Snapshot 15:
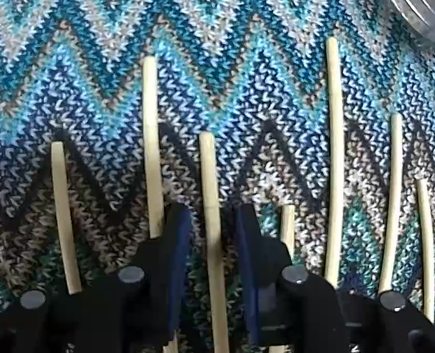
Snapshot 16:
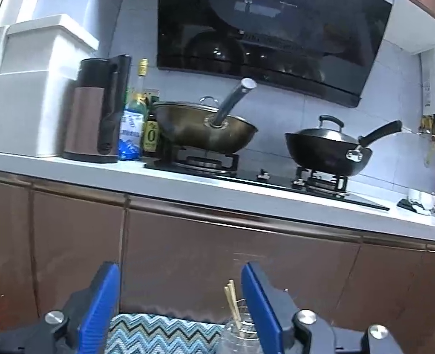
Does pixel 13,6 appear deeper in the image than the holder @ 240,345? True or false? True.
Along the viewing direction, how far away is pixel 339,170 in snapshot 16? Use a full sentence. Seen from the camera, pixel 339,170 in snapshot 16 lies at a depth of 30.7 inches.
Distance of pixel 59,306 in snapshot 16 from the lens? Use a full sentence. The depth at pixel 59,306 in snapshot 16 is 21.9 inches.
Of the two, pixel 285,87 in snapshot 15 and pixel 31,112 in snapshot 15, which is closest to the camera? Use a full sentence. The nearer to the camera, of pixel 285,87 in snapshot 15 and pixel 31,112 in snapshot 15, is pixel 31,112 in snapshot 15.
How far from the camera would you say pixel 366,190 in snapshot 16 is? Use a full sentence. The distance from the camera to pixel 366,190 in snapshot 16 is 45.1 inches.
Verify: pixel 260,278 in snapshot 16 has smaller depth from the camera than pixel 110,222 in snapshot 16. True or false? True.
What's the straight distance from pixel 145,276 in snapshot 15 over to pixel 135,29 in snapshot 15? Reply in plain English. Straight-line distance, pixel 145,276 in snapshot 15 to pixel 135,29 in snapshot 15: 3.9 inches.
